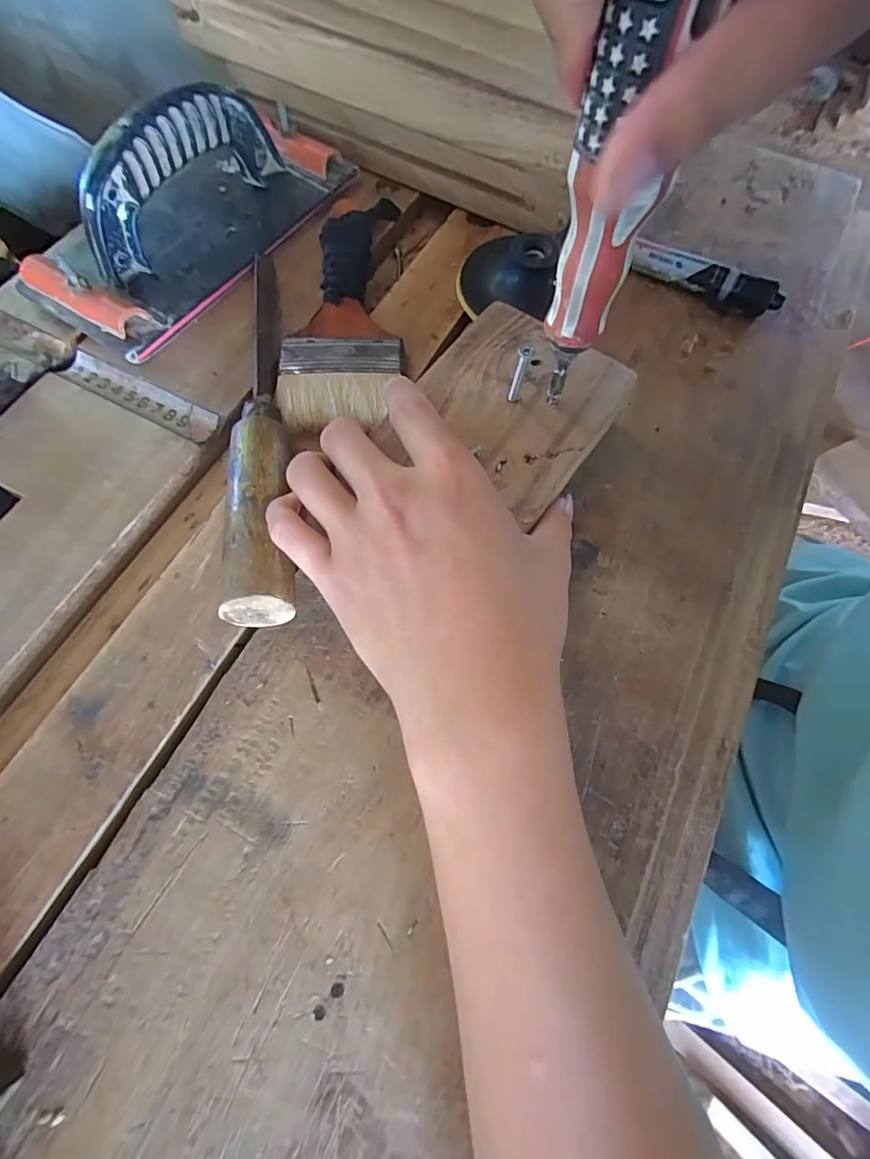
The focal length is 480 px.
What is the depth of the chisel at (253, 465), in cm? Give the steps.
Edges: (257, 259), (257, 629)
True size across the line of sight ≈ 19.5 cm
Apparent size = 629 - 259 = 370 px
Depth = focal length * true size / apparent size = 480 * 19.5 / 370 = 25.3 cm
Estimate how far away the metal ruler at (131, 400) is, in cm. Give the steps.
Edges: (70, 365), (214, 432)
True size across the line of sight ≈ 9.6 cm
Apparent size = sqrt((214 - 70)^2 + (432 - 365)^2) = 159 px
Depth = focal length * true size / apparent size = 480 * 9.6 / 159 = 29.0 cm
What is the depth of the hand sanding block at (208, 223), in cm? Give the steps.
Edges: (48, 311), (265, 121)
True size across the line of sight ≈ 17.9 cm
Apparent size = sqrt((265 - 48)^2 + (311 - 121)^2) = 288 px
Depth = focal length * true size / apparent size = 480 * 17.9 / 288 = 29.8 cm
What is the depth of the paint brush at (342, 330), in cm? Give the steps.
Edges: (373, 204), (371, 428)
True size across the line of sight ≈ 14.1 cm
Apparent size = sqrt((373 - 371)^2 + (428 - 204)^2) = 224 px
Depth = focal length * true size / apparent size = 480 * 14.1 / 224 = 30.2 cm
